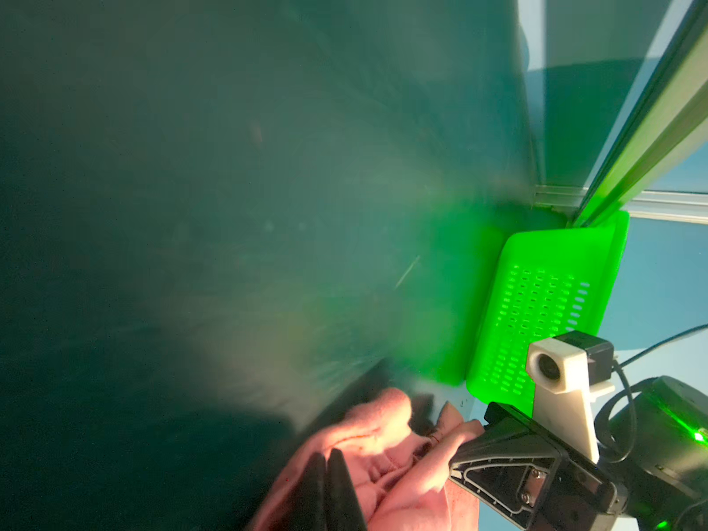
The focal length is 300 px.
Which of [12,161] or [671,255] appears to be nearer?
[12,161]

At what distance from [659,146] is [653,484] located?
230 millimetres

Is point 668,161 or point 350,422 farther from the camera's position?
point 668,161

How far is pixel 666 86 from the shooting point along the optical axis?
171mm

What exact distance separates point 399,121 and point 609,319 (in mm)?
684

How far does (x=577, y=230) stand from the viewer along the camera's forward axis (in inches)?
12.68

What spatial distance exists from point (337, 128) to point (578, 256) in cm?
33.8

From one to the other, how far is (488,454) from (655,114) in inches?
8.90

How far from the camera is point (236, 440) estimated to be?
0.067m

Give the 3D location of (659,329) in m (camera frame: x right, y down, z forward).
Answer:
(0.523, 0.104, 0.559)

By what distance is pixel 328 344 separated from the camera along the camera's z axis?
9.1cm

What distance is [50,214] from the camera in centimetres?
3.0

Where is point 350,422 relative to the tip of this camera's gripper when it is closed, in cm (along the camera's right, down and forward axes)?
(0.8, 0.1, 1.8)

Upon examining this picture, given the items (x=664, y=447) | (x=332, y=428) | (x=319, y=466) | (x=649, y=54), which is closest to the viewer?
(x=319, y=466)

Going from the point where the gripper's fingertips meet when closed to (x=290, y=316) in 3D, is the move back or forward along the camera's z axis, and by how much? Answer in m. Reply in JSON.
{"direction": "back", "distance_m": 0.020}

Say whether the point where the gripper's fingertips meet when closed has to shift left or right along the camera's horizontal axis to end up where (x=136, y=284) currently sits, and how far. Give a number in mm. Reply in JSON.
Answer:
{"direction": "left", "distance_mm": 22}

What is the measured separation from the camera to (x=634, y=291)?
1.873 ft

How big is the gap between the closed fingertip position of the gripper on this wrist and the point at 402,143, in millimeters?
91

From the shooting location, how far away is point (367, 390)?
12.8 cm

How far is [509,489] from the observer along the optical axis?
0.740 ft

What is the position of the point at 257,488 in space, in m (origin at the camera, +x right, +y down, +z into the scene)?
(-0.027, 0.058, 0.078)

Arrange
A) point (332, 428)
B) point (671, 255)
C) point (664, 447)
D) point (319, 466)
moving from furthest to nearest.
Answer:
point (671, 255) → point (664, 447) → point (332, 428) → point (319, 466)

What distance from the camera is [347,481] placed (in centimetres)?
7.4

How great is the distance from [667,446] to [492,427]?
0.385ft

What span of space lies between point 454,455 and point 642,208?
0.571 m

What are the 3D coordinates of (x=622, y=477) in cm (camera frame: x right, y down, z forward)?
(21.4, 15.9, 25.2)

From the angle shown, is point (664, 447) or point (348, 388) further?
point (664, 447)
